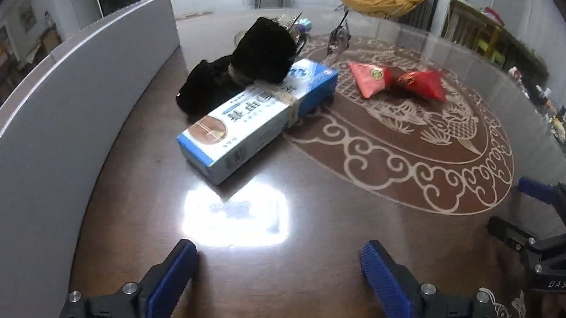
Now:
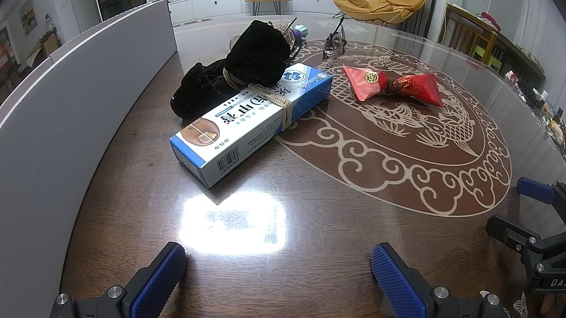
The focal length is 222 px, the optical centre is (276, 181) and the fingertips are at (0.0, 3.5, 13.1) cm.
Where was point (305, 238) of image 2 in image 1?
[311, 235]
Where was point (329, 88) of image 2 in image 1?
[335, 84]
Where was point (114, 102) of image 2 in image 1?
[120, 99]
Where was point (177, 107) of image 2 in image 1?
[183, 104]
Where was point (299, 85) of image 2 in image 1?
[305, 82]
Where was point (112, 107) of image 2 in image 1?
[118, 103]
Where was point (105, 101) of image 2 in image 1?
[112, 98]
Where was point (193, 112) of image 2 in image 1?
[199, 109]
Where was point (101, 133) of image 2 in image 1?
[108, 130]
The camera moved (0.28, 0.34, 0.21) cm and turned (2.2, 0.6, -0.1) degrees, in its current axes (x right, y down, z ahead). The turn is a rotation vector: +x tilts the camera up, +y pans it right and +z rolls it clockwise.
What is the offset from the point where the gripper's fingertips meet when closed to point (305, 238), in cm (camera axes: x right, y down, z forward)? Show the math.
Same point in image 1: (311, 235)
Lens distortion: small
Corrected for the turn = (311, 235) rotated by (-2.2, -0.6, 0.1) degrees = (309, 244)
Disparity in y = 244 - 238 = 6 px, too small to triangulate
Estimated depth: about 10.3 cm
Right of the camera = (x - centre x) * depth / focal length = (305 - 276) * 10.3 / 222 = 1.3 cm
Down from the camera = (y - centre y) * depth / focal length = (238 - 181) * 10.3 / 222 = 2.6 cm
Offset = (right, down, depth) - fingertips = (1.3, 2.6, 10.3) - (0.0, 3.5, 13.1) = (1.3, -0.9, -2.8) cm
Between the fingers? maybe
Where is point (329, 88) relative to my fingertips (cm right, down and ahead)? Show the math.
Same point in image 1: (335, 84)
Lens distortion: small
Corrected for the turn = (335, 84) rotated by (-2.2, -0.6, 0.1) degrees = (332, 94)
Disparity in y = 94 - 88 = 6 px, too small to triangulate
Estimated depth: about 16.0 cm
Right of the camera: about 4.2 cm
Down from the camera: about -7.3 cm
Offset = (right, down, depth) - fingertips = (4.2, -7.3, 16.0) - (0.0, 3.5, 13.1) = (4.2, -10.8, 2.9) cm
Between the fingers? no
